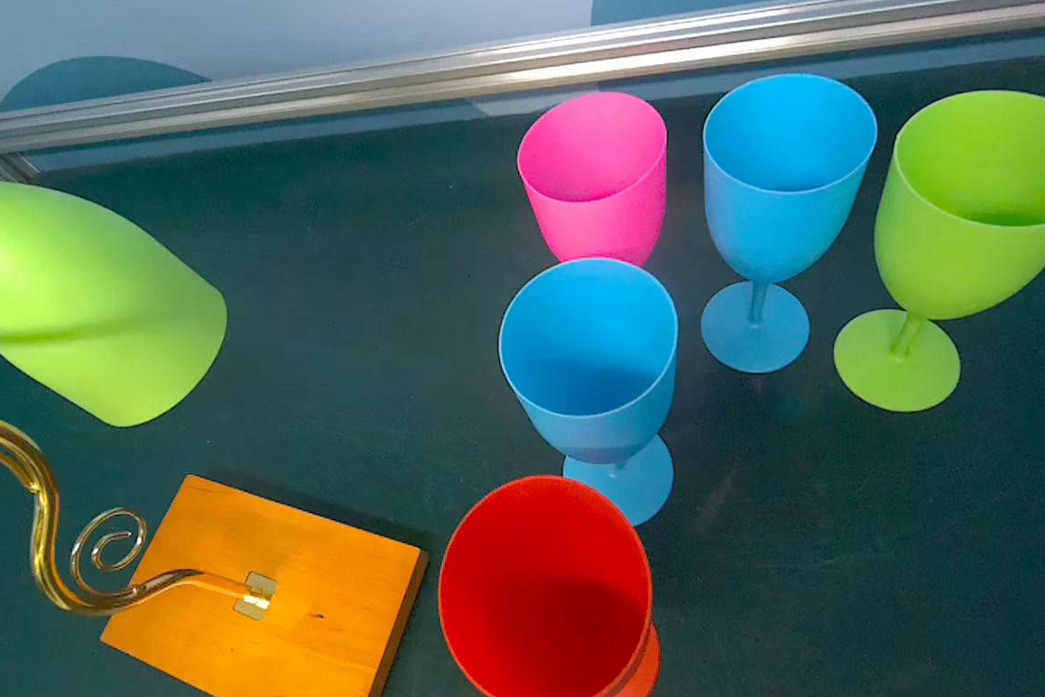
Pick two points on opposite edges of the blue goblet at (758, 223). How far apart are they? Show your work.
Real size ≈ 18.1 cm
Edge pixels: (713, 355), (810, 75)
Apparent size = √((810 - 713)² + (355 - 75)²) = 296 px
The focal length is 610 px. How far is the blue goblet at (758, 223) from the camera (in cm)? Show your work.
Depth = focal length × real size / apparent size = 610 × 18.1 / 296 = 37.3 cm
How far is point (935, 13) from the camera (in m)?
0.471
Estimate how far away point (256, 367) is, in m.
0.541
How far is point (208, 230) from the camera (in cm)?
64.5
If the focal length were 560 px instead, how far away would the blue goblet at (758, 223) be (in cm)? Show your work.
Depth = focal length × real size / apparent size = 560 × 18.1 / 296 = 34.2 cm
